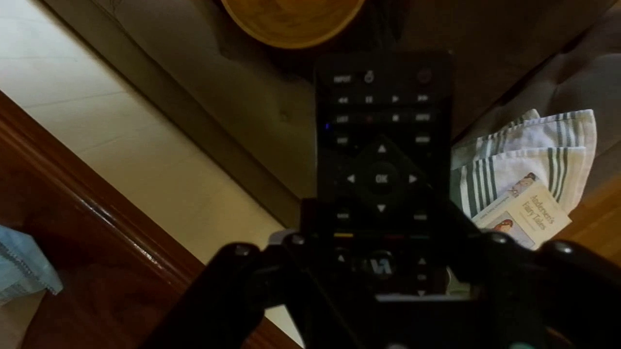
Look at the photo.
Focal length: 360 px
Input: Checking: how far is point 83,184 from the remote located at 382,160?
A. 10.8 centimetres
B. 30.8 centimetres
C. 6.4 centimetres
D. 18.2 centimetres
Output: B. 30.8 centimetres
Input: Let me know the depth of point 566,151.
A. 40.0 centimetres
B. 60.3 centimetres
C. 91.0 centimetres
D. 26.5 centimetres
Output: B. 60.3 centimetres
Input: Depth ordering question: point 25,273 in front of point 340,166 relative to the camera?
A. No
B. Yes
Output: A. No
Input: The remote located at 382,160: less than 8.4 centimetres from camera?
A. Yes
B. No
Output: B. No
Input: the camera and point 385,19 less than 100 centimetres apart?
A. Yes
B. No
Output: A. Yes
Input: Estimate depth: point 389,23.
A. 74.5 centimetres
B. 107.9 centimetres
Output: A. 74.5 centimetres
